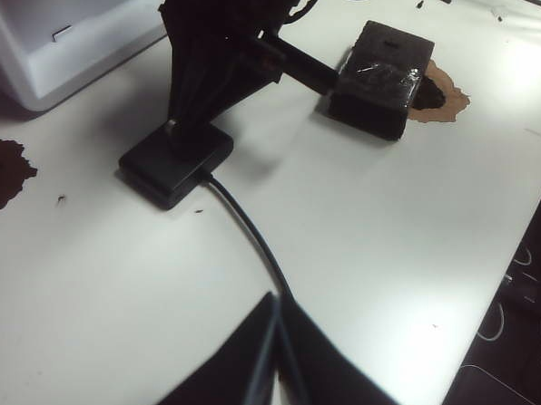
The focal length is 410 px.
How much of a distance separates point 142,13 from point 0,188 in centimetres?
20.9

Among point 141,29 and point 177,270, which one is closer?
point 177,270

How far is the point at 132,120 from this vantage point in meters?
0.355

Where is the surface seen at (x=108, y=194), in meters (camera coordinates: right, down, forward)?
(-0.123, -0.006, 0.316)

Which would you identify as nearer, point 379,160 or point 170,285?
point 170,285

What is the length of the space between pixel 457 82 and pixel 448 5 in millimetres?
128

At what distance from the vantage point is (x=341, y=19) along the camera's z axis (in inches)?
17.40

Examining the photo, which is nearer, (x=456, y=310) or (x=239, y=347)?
(x=239, y=347)

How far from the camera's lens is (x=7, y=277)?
280 mm

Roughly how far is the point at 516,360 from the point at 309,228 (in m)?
0.884

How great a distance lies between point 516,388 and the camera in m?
0.889

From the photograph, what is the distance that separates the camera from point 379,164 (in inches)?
13.52

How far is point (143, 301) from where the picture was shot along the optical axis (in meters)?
0.276

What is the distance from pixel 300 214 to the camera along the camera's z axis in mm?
314

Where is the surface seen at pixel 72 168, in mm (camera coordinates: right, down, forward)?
(-155, -26, 326)

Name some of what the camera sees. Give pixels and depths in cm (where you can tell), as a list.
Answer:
- box (173, 160): 31.0 cm
- cable (251, 228)

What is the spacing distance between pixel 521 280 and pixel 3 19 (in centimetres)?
113.7

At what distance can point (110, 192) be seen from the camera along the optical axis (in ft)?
1.040
